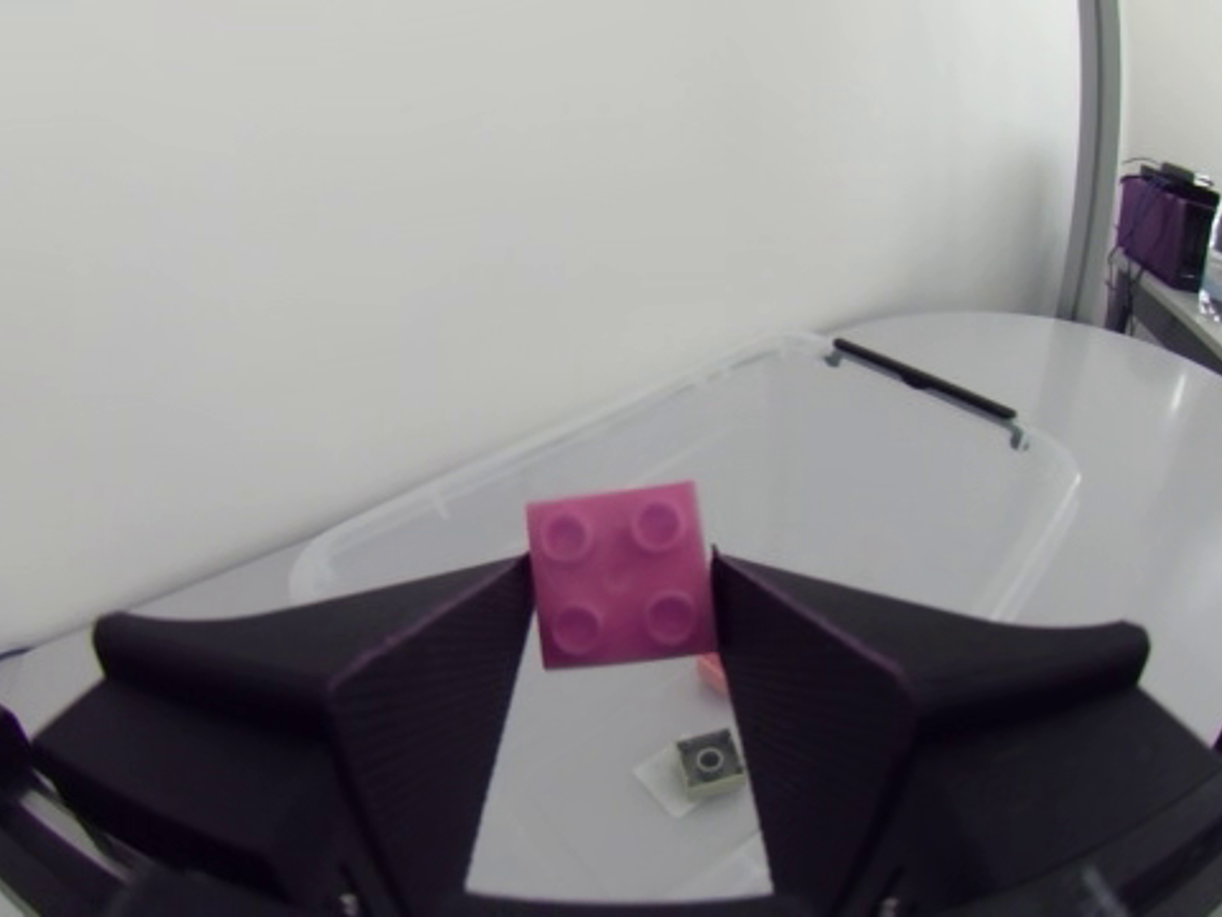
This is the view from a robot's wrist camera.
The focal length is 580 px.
### Planning a pinch grasp on the red brick: how wide is it? Give it in m.
0.031 m

### distance from camera to the red brick? Give it in m.
0.099 m

